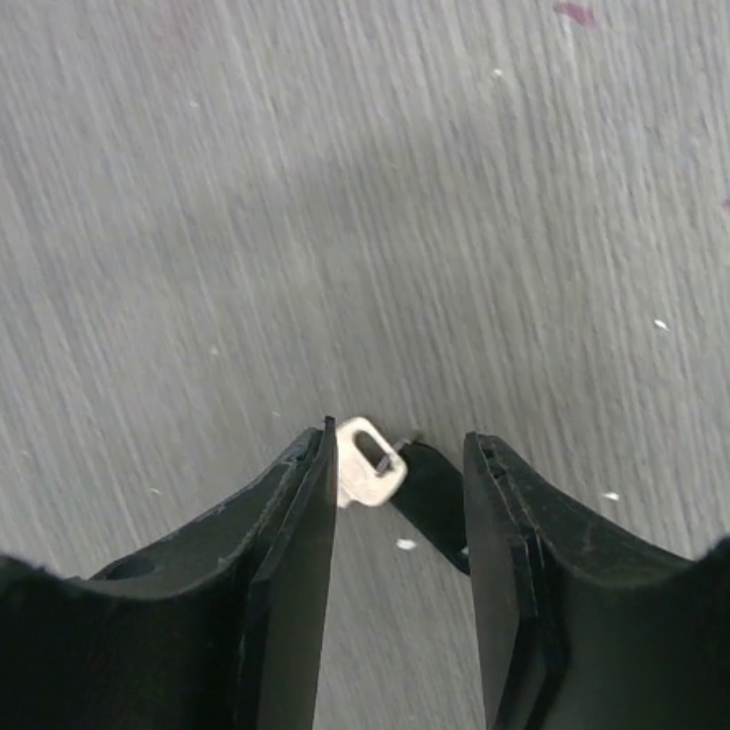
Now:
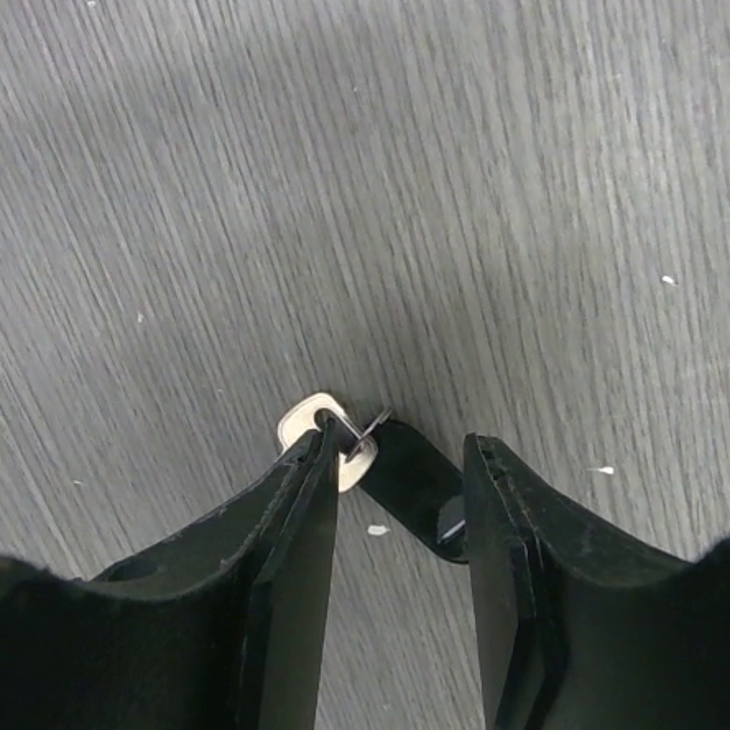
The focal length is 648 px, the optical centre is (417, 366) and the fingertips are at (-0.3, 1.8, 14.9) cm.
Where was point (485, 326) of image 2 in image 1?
[501, 363]
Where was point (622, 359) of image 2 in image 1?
[622, 394]
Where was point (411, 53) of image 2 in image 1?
[439, 137]
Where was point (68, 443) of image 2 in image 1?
[150, 456]
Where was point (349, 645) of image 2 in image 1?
[379, 653]
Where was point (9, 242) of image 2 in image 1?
[116, 287]
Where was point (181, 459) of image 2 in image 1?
[241, 472]
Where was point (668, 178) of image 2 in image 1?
[656, 236]
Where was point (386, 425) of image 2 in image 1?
[413, 446]
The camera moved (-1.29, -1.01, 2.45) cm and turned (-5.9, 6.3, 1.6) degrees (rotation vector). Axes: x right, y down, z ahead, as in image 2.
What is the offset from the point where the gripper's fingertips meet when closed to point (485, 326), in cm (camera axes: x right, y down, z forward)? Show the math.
In image 1: (501, 363)
Lens distortion: small
Without the rotation = (501, 363) rotated by (5.9, -6.3, -1.6) degrees = (428, 295)
Disparity in x = 428 - 485 = -57 px
Pixels from centre = 428 - 417 = 11 px
Depth = (focal length * move right - pixels from centre * move ahead) / disparity = (648 * (-1.29) - 11 * 2.45) / (-57) = (-835.92 - 26.95) / (-57) = -862.87 / (-57) = 15.1 cm
Right of the camera = (x - centre x) * depth / focal length = (485 - 417) * 15.1 / 648 = 1.6 cm
Down from the camera = (y - centre y) * depth / focal length = (326 - 366) * 15.1 / 648 = -0.9 cm
Offset = (right, down, depth) - fingertips = (1.6, -0.9, 15.1) - (-0.3, 1.8, 14.9) = (1.9, -2.7, 0.2) cm
Between the fingers? no
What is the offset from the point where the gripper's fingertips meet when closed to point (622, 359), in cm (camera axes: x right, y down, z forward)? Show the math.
In image 1: (622, 394)
Lens distortion: small
Without the rotation = (622, 394) rotated by (5.9, -6.3, -1.6) degrees = (546, 323)
Disparity in x = 546 - 622 = -76 px
Pixels from centre = 546 - 417 = 129 px
Depth = (focal length * move right - pixels from centre * move ahead) / disparity = (648 * (-1.29) - 129 * 2.45) / (-76) = (-835.92 - 316.05) / (-76) = -1151.97 / (-76) = 15.2 cm
Right of the camera = (x - centre x) * depth / focal length = (622 - 417) * 15.2 / 648 = 4.8 cm
Down from the camera = (y - centre y) * depth / focal length = (359 - 366) * 15.2 / 648 = -0.2 cm
Offset = (right, down, depth) - fingertips = (4.8, -0.2, 15.2) - (-0.3, 1.8, 14.9) = (5.1, -2.0, 0.3) cm
Between the fingers? no
